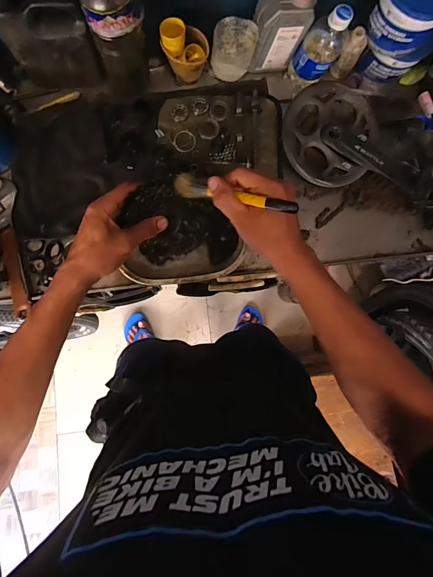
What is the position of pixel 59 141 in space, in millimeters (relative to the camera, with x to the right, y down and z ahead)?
(-272, -256, 567)

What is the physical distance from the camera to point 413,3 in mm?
469

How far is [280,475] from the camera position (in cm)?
27.8

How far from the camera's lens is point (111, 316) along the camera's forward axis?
1392 millimetres

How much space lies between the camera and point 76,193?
1.893 ft

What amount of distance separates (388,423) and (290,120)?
0.45 metres

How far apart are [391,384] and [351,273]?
118.2 cm

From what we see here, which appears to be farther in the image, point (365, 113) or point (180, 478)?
point (365, 113)

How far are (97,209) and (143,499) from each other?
0.945ft

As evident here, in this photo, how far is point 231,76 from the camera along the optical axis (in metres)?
0.60

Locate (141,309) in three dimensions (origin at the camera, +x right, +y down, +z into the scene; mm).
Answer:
(-297, 64, 1427)

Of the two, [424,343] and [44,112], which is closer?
[44,112]

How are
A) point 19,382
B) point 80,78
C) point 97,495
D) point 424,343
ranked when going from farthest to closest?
1. point 424,343
2. point 80,78
3. point 19,382
4. point 97,495

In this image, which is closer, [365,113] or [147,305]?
[365,113]

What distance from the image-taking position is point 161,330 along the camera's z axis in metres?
1.45

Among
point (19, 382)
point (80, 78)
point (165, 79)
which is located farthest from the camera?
point (165, 79)

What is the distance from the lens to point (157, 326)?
1.44 m

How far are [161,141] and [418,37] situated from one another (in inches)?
17.46

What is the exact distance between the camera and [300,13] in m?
0.47

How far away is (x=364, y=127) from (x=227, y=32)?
293mm

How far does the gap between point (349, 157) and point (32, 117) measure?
553 mm

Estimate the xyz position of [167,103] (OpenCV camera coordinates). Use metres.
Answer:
(-0.087, -0.334, 0.590)

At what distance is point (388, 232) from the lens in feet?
2.11
